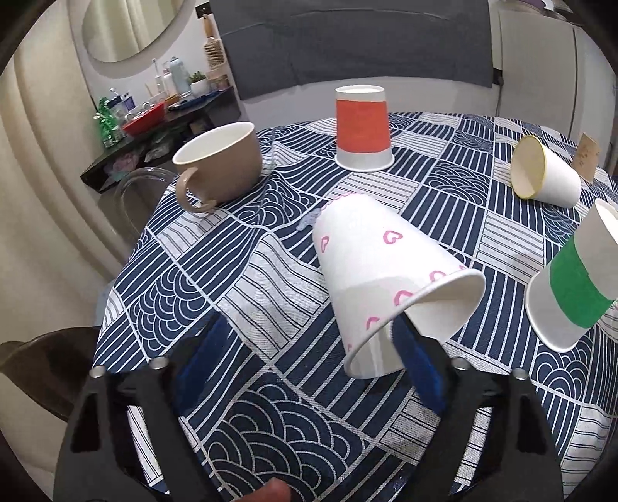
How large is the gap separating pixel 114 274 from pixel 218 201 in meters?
0.849

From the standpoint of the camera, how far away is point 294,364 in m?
0.128

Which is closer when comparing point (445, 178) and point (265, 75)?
point (445, 178)

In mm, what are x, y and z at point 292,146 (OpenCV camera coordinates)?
(-23, -153, 322)

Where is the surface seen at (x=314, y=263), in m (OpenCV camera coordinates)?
(0.005, 0.008, 0.177)

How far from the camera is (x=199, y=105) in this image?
564mm

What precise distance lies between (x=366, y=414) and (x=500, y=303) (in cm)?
11.6

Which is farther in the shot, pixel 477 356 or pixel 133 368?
pixel 133 368

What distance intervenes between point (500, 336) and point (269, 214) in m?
0.202

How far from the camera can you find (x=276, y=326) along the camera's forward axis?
0.140 meters

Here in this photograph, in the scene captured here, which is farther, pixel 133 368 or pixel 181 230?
pixel 181 230

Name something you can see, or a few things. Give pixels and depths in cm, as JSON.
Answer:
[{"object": "brown mug", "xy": [219, 158], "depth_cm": 20.1}, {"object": "upside-down orange cup", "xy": [363, 128], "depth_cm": 22.0}]

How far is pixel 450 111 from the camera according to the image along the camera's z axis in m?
0.783

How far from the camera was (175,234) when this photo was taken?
23.1cm

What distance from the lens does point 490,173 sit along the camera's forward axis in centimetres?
22.2

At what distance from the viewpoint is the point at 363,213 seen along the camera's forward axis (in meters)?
0.118

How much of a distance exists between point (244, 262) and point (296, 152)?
0.194 meters

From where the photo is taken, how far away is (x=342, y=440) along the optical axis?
0.095 m
